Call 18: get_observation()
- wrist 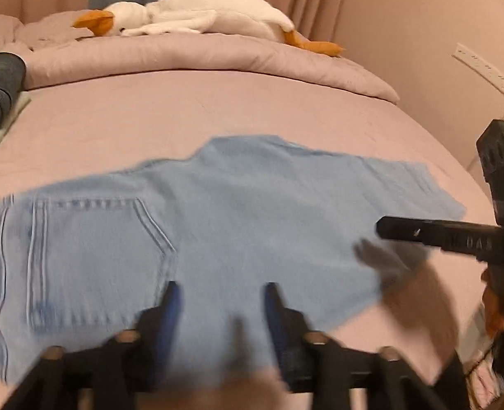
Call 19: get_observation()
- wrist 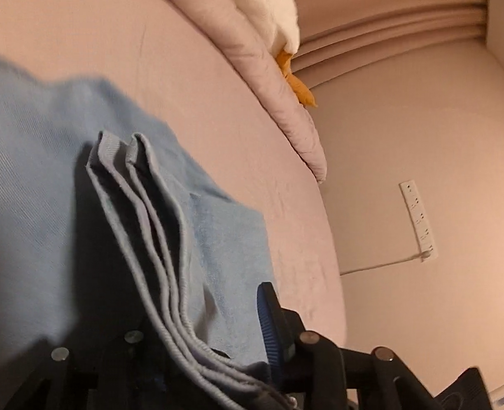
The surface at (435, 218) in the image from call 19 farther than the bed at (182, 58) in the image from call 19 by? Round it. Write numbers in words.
Ninety-four centimetres.
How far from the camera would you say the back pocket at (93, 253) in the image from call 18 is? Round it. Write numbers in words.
Fourteen centimetres.
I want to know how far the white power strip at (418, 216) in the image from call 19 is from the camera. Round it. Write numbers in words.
One hundred thirty centimetres.
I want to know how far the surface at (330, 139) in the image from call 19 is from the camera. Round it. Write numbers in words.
One hundred sixty-two centimetres.
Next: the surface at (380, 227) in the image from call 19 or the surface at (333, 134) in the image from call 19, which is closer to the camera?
The surface at (380, 227) in the image from call 19.
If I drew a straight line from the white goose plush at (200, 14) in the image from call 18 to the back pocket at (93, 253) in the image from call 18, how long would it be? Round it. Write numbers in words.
Sixty-six centimetres.
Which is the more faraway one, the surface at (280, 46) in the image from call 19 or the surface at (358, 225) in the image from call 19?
The surface at (358, 225) in the image from call 19.
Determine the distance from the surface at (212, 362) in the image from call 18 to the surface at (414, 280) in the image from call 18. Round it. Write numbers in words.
Twenty centimetres.
